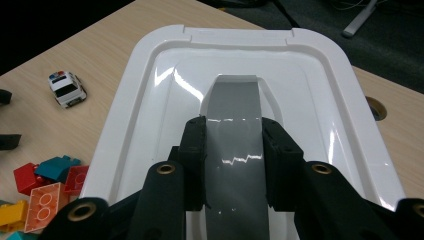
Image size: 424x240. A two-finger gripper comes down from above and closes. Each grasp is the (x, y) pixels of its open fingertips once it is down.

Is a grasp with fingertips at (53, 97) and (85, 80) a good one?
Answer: Yes

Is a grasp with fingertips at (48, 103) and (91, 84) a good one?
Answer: Yes

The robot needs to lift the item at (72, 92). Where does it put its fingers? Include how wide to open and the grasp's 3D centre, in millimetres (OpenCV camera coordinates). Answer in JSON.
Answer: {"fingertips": [[49, 103], [88, 82]], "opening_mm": 66, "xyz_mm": [-233, -45, 353]}

